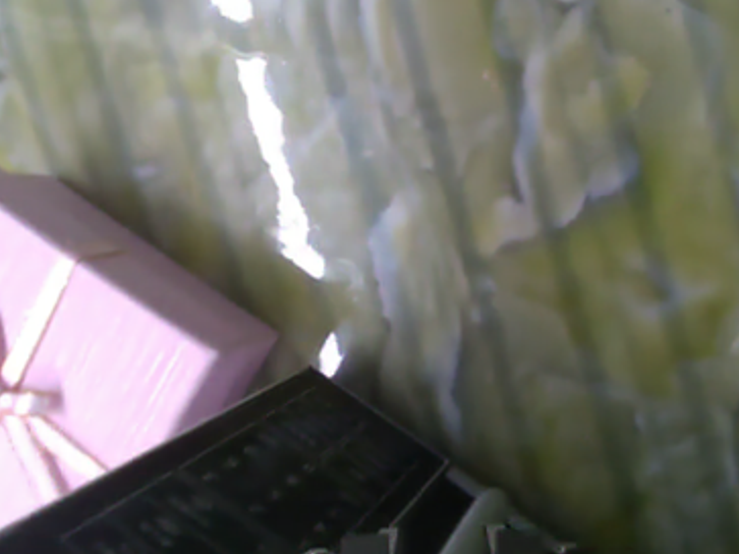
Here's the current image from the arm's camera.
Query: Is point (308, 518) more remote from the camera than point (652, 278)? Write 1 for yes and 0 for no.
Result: 0
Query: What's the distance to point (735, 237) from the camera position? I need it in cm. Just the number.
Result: 37.2
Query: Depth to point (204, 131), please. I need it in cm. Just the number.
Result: 45.7
